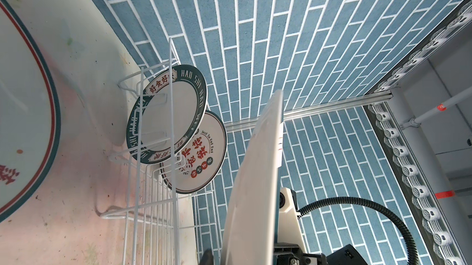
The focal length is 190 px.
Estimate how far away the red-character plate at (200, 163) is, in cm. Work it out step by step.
Real span ≈ 17.9 cm
Edge pixels: (179, 193), (222, 124)
Apparent span = √((222 - 179)² + (193 - 124)²) = 81 px
Depth = focal length · real span / apparent span = 190 · 17.9 / 81 = 42.0 cm
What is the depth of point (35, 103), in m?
0.175
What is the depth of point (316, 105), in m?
0.888
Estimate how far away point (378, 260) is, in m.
0.700
